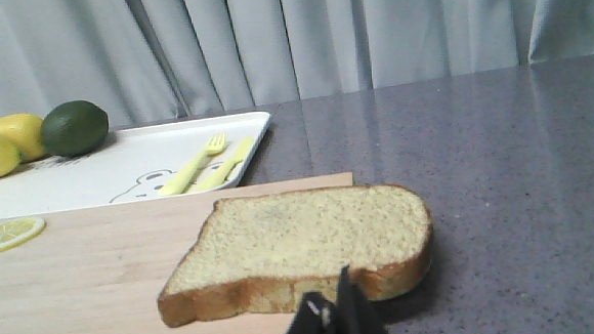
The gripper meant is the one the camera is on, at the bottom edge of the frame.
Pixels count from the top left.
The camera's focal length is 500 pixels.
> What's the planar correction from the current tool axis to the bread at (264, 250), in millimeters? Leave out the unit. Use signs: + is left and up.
(38, -60)
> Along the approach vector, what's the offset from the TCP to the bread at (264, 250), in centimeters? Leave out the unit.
15.4
